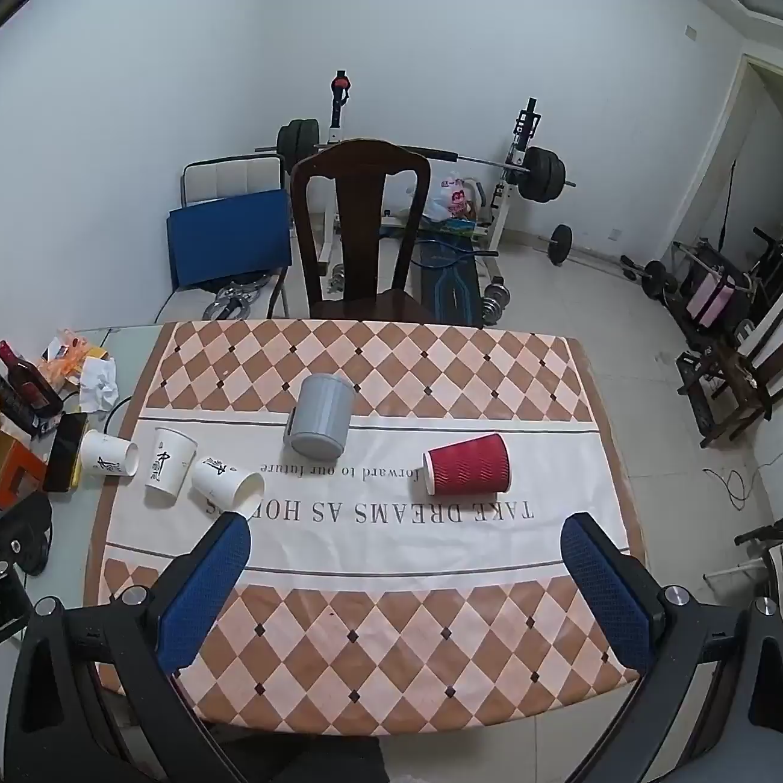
With the black disc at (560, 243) as the reference, is the white paper cup at (108, 455) to its left or right in the image?
Left
Does the red ribbed cup at (470, 466) measure over 40mm across?
Yes
If the robot picked up the white paper cup at (108, 455), which horizontal direction would it need to carry it to reach the red ribbed cup at (470, 466)?
Right
does moving the red ribbed cup at (470, 466) to the black disc mean bringing it closer to the camera or farther from the camera?
Farther
For the black disc to reach the white paper cup at (108, 455), which vertical direction in the image does it need to move?
Down
